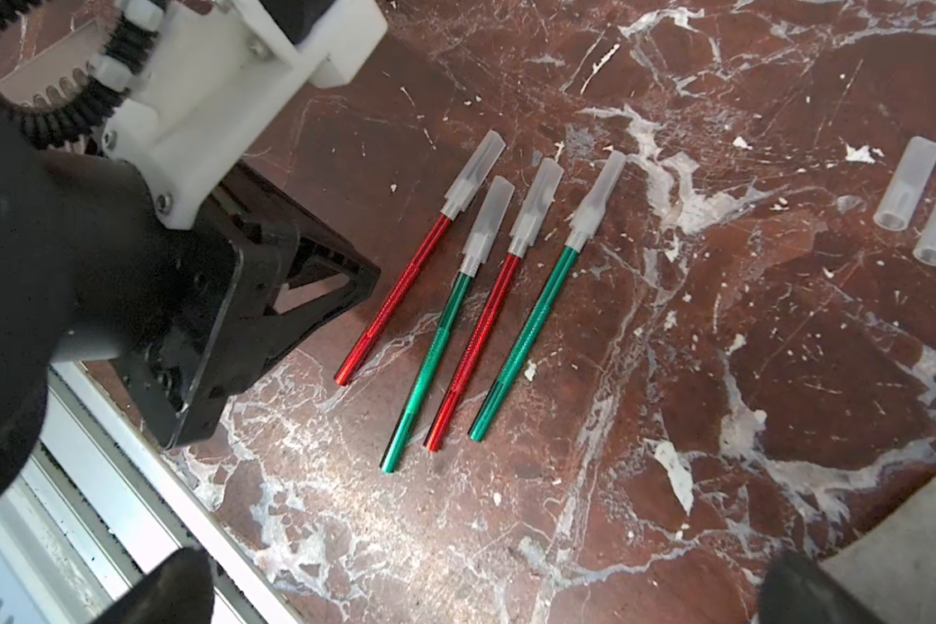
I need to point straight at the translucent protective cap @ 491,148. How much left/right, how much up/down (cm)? Right: 0.4 centimeters, up: 0.4 centimeters.
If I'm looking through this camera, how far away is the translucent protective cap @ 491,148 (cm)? 28.8 centimeters.
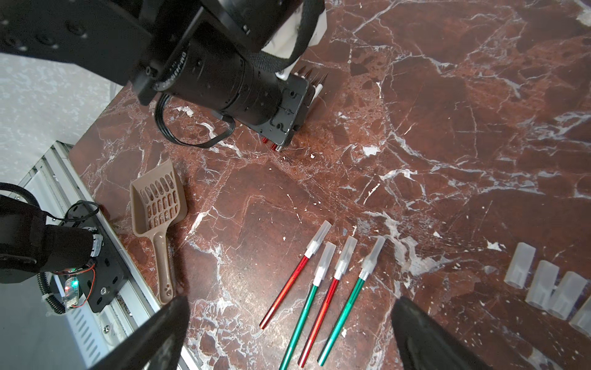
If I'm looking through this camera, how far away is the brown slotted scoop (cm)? 34.7 centimeters.
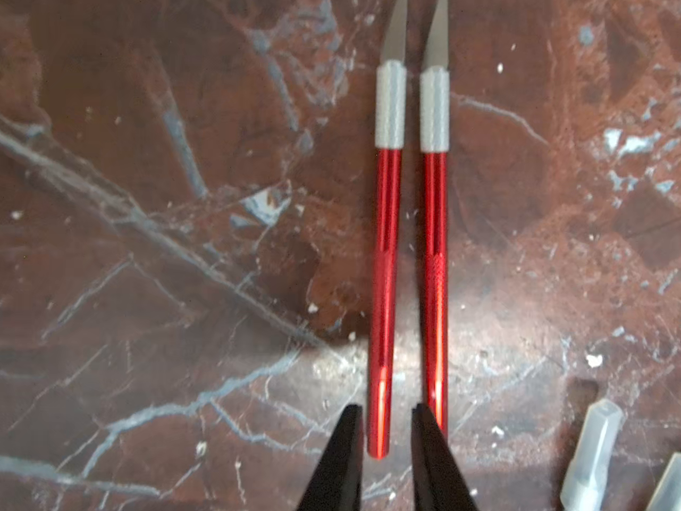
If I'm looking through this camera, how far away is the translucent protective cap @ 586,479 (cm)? 12.6 centimeters.
